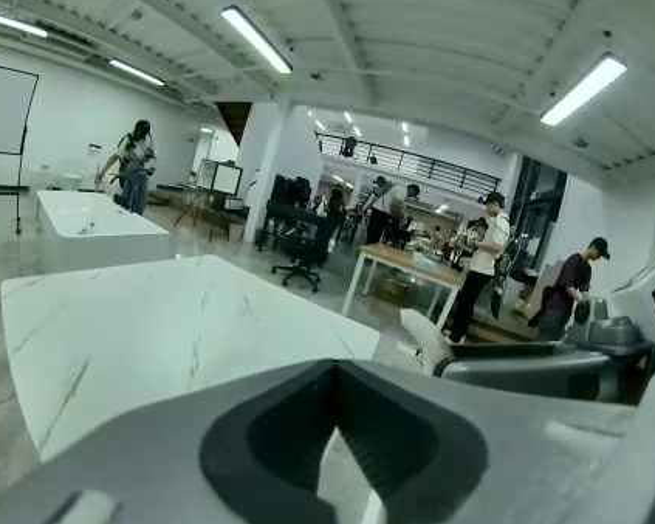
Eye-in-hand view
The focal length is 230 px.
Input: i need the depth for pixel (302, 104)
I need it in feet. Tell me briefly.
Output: Depth: 11.4ft.
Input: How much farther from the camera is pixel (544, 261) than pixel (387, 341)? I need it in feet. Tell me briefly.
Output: 5.5ft.
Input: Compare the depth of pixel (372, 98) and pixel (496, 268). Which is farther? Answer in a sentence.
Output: That would be pixel (372, 98).
